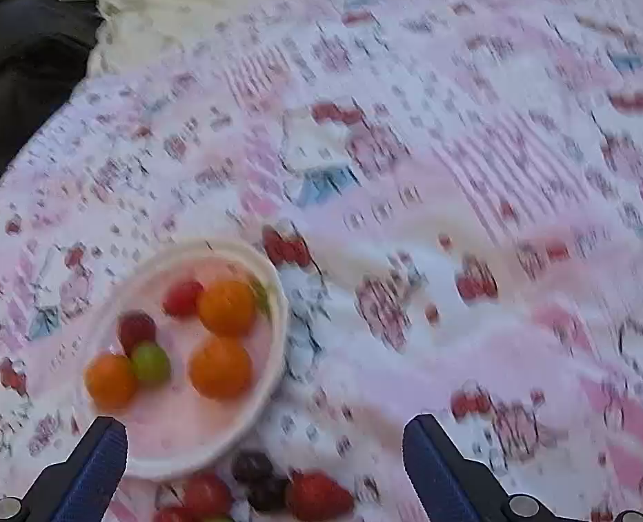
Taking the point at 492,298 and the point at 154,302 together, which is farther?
the point at 154,302

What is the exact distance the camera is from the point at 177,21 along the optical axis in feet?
2.913

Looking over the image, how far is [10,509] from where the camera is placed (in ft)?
0.187

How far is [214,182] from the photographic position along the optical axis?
0.411 metres

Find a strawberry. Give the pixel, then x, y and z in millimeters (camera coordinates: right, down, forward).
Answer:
(315, 496), at (0, 123, 199)

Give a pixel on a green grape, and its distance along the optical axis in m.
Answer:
[149,364], 0.295 m

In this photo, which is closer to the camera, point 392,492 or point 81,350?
point 392,492

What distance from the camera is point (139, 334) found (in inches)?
12.49

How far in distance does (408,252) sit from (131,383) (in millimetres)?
225

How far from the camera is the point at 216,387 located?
263 mm

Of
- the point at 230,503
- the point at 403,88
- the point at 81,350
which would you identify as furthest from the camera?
the point at 403,88

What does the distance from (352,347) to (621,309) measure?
17.2 cm

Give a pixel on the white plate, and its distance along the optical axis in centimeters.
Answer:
(262, 402), 24.4 centimeters

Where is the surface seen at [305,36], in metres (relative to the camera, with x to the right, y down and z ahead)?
(-0.011, -0.295, 0.503)

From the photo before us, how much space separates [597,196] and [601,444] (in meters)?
0.157

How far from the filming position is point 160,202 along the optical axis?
16.83 inches

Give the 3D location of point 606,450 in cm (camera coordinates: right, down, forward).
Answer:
(14.4, 8.5, 15.9)

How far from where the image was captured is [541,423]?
0.590 ft

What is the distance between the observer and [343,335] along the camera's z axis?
0.275 metres

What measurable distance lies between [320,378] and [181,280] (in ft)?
0.553
